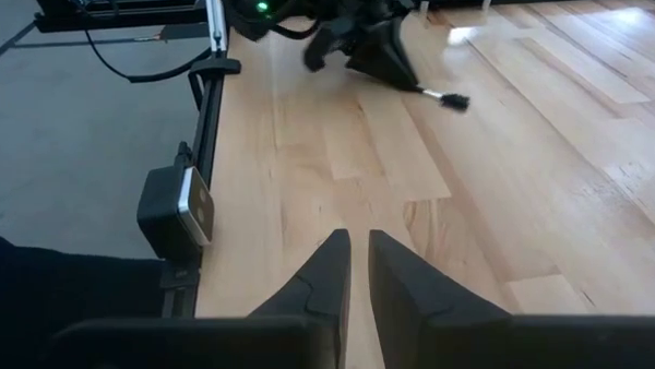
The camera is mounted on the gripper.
Q1. How far does pixel <558, 311> lie from the point of view of this shot?
A1. 0.220 m

Q2. Is pixel <448, 8> nearer the camera than pixel <515, 209> is?
A2. no

Q3. What's the distance between pixel <515, 209> and pixel <448, 8>?
A3. 0.438 m

Q4. From where this photo was taken, how far away is pixel <576, 251>?
A4. 0.251 m

Q5. Checking: how far is pixel <30, 280> from my camera right now?
A5. 0.405 m

Q6. Please estimate how far pixel <30, 280> lies from pixel <558, 311>.
A6. 0.523 m

Q7. Pixel <549, 9> is how far from pixel <572, 264>?
A7. 0.518 m

Q8. Pick the nearer of pixel <572, 264> and pixel <549, 9>.
A8. pixel <572, 264>

